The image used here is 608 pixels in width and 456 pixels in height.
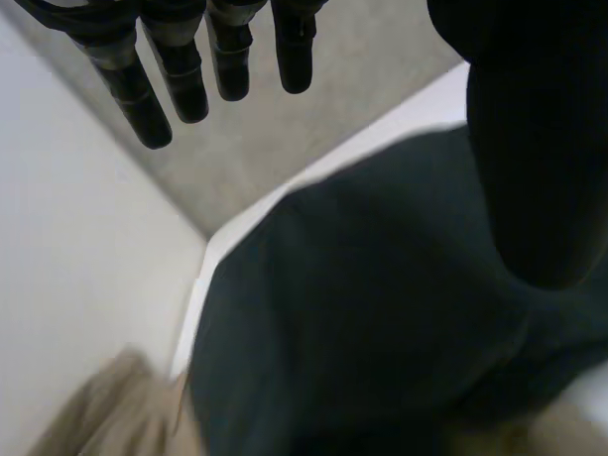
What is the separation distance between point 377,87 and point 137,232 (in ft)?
1.557

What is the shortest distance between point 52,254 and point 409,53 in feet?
2.046

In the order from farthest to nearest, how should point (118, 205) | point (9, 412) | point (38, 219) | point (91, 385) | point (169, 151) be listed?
1. point (169, 151)
2. point (118, 205)
3. point (38, 219)
4. point (91, 385)
5. point (9, 412)

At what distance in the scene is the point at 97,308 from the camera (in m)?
0.403

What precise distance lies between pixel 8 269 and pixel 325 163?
49.6 centimetres

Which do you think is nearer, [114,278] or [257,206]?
[114,278]

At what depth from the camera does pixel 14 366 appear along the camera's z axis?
11.65 inches

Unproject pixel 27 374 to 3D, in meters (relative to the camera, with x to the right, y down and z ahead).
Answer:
(-0.216, 0.114, 0.301)

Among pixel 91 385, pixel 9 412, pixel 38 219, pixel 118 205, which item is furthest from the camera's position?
pixel 118 205

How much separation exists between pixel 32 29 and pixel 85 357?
540 millimetres

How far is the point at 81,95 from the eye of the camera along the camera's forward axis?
2.129 ft

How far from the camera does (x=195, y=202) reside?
29.66 inches

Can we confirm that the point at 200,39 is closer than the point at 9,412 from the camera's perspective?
No

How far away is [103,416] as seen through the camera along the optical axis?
0.319m

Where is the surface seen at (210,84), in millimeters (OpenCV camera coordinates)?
(-158, -244, 664)

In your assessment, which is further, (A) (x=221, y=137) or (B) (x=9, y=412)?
(A) (x=221, y=137)

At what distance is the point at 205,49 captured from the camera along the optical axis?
64.1cm

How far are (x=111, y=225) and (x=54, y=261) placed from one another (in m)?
0.129

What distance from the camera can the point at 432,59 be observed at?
0.692 metres

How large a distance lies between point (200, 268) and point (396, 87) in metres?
0.472

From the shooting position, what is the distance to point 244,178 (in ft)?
2.440

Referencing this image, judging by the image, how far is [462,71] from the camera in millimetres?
654

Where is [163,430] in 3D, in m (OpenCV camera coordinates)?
(-0.120, 0.174, 0.328)
